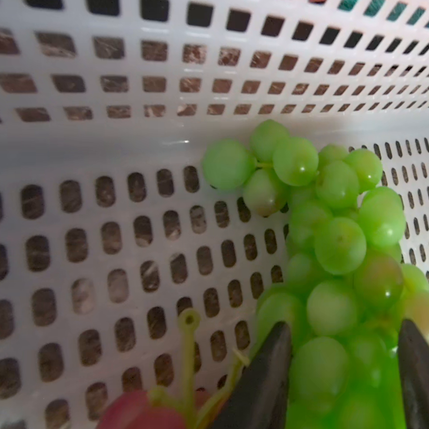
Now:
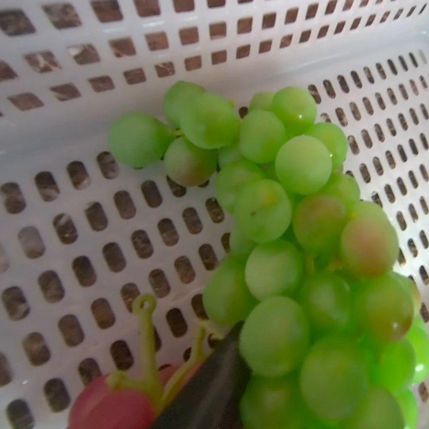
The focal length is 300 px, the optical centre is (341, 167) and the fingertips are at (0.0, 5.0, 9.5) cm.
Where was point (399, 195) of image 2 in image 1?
[420, 260]
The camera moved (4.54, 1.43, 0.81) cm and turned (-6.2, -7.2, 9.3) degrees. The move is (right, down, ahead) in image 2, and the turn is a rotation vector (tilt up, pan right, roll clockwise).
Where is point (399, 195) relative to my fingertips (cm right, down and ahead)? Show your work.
Match in image 1: (420, 260)
Lens distortion: small
Corrected for the turn = (420, 260) rotated by (6.2, 7.2, -9.3) degrees = (471, 212)
Shift in x = 471 - 399 = 72 px
Pixels from centre = 471 - 341 = 130 px
Depth = (focal length × move right - pixels from centre × move ahead) / shift = (300 × 4.54 - 130 × 0.81) / 72 = (1362 - 105.3) / 72 = 1256.7 / 72 = 17.5 cm
Right of the camera = (x - centre x) × depth / focal length = (399 - 341) × 17.5 / 300 = 3.4 cm
Down from the camera = (y - centre y) × depth / focal length = (195 - 167) × 17.5 / 300 = 1.6 cm
Offset = (right, down, depth) - fingertips = (3.4, 1.6, 17.5) - (0.0, 5.0, 9.5) = (3.4, -3.4, 8.0) cm
If I closed now, would that point be between the fingertips? no
